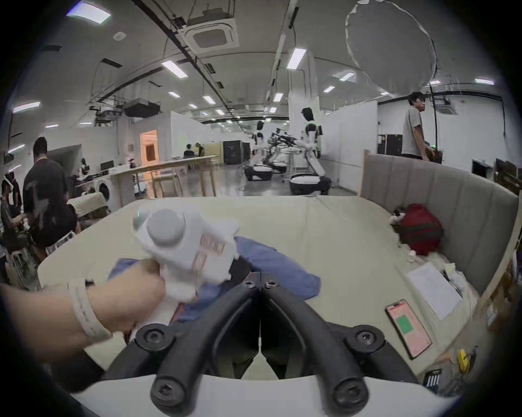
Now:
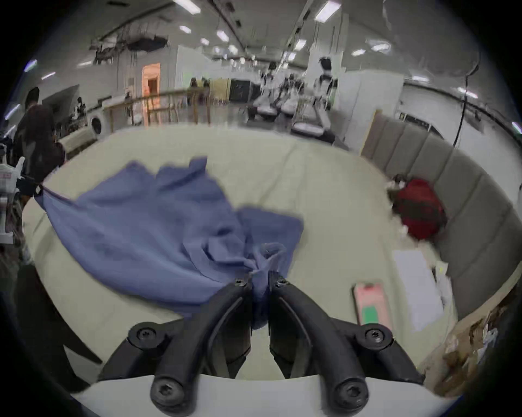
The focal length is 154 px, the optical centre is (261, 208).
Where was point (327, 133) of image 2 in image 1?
[322, 180]
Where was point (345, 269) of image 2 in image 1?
[377, 299]
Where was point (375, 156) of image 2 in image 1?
[373, 196]
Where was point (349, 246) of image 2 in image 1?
[375, 282]
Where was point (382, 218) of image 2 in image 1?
[392, 250]
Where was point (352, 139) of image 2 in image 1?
[346, 181]
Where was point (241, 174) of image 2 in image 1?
[276, 246]
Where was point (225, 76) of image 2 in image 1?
[216, 138]
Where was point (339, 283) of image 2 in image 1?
[376, 309]
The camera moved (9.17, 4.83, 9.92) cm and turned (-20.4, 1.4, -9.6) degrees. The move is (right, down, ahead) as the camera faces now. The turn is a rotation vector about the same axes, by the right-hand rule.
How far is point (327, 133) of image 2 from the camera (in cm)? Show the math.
Same point in image 1: (322, 180)
Lens distortion: too large to triangulate
Estimated depth ≈ 201.4 cm
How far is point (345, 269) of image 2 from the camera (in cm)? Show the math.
Same point in image 1: (377, 299)
Lens distortion: too large to triangulate
Estimated depth ≈ 24.8 cm
